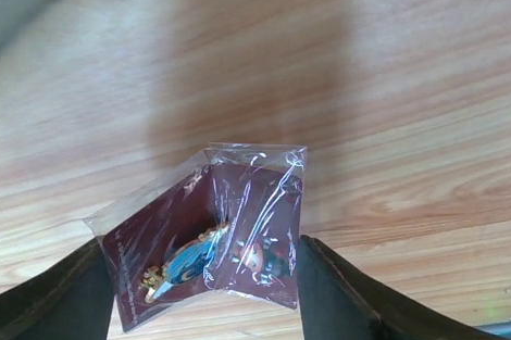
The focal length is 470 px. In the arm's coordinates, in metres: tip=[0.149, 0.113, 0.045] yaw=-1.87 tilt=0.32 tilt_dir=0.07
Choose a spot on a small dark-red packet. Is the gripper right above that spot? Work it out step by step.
Small dark-red packet: pixel (206, 244)
Where the gripper would land: (187, 246)
Error right in the picture ≈ 0.006 m
Error up in the picture ≈ -0.002 m
Picture right, in the arm's axes = (cos(yaw), sin(yaw)) = (cos(-1.87), sin(-1.87)) = (-0.295, -0.956)
Picture up, in the arm's axes = (-sin(yaw), cos(yaw)) = (0.956, -0.295)
Move = error right × picture right + error up × picture up = 0.006 × (-0.295, -0.956) + (-0.002) × (0.956, -0.295) = (-0.004, -0.005) m
Target = tip + move = (0.149, 0.113) + (-0.004, -0.005) = (0.145, 0.108) m
Length of the move = √((-0.004)² + (-0.005)²) = 0.006 m
Lined up (within 0.02 m)? 0.006 < 0.02, so yes
